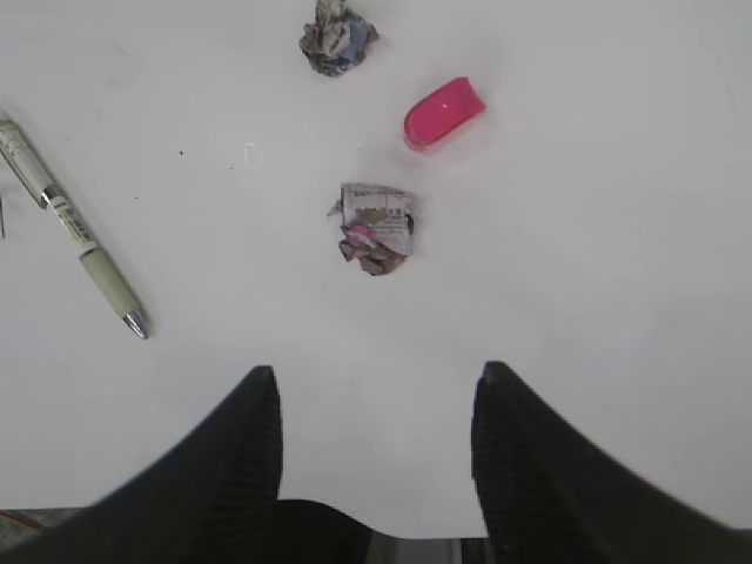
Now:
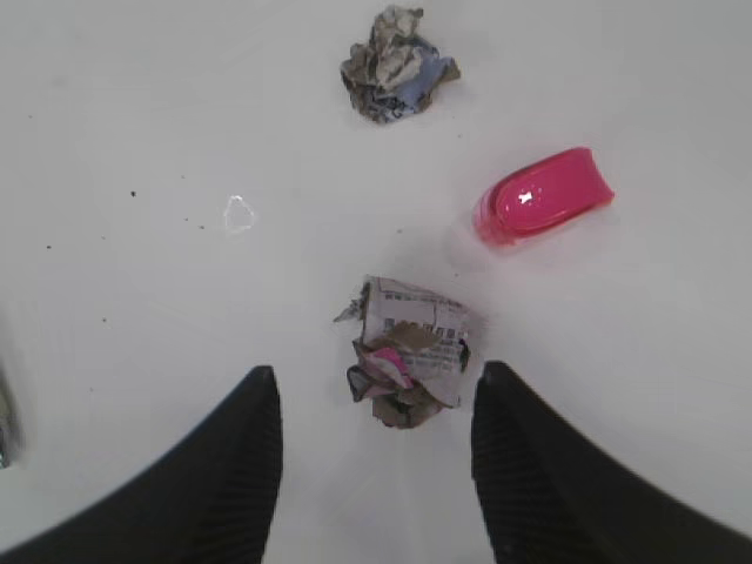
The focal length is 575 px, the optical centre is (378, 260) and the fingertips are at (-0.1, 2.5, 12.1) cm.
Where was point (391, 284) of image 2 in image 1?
[357, 186]
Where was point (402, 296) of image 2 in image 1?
[365, 193]
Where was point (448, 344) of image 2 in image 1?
[397, 218]
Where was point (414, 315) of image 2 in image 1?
[373, 204]
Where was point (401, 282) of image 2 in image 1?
[363, 184]
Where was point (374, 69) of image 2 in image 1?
[321, 42]
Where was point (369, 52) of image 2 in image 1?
[316, 29]
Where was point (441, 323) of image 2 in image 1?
[391, 206]
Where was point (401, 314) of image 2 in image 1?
[365, 204]
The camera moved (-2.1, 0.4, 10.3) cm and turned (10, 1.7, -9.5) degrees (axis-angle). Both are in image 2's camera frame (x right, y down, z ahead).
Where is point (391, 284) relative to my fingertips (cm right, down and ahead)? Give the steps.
In image 1: (357, 186)
Lens distortion: small
With the camera's turn undone = (357, 186) rotated by (-10, -1.7, 9.5) degrees = (344, 282)
Shift in x = 344 - 391 = -47 px
Pixels from centre = 344 - 378 = -34 px
Depth = (focal length · move right - pixels from centre · move ahead) / shift = (575 · (-2.1) - (-34) · 10.3) / (-47) = (-1207.5 - (-350.2)) / (-47) = -857.3 / (-47) = 18.2 cm
Right of the camera = (x - centre x) · depth / focal length = (391 - 378) · 18.2 / 575 = 0.4 cm
Down from the camera = (y - centre y) · depth / focal length = (284 - 260) · 18.2 / 575 = 0.8 cm
From the fingertips = (right, down, depth) - fingertips = (0.4, 0.8, 18.2) - (-0.1, 2.5, 12.1) = (0.5, -1.7, 6.1) cm
Between the fingers? no
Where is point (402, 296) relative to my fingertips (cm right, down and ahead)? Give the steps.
In image 1: (365, 193)
Lens distortion: small
With the camera's turn undone = (365, 193) rotated by (-10, -1.7, 9.5) degrees = (351, 291)
Shift in x = 351 - 402 = -51 px
Pixels from centre = 351 - 378 = -27 px
Depth = (focal length · move right - pixels from centre · move ahead) / shift = (575 · (-2.1) - (-27) · 10.3) / (-51) = (-1207.5 - (-278.1)) / (-51) = -929.4 / (-51) = 18.2 cm
Right of the camera = (x - centre x) · depth / focal length = (402 - 378) · 18.2 / 575 = 0.8 cm
Down from the camera = (y - centre y) · depth / focal length = (296 - 260) · 18.2 / 575 = 1.1 cm
From the fingertips = (right, down, depth) - fingertips = (0.8, 1.1, 18.2) - (-0.1, 2.5, 12.1) = (0.9, -1.4, 6.1) cm
Between the fingers? no
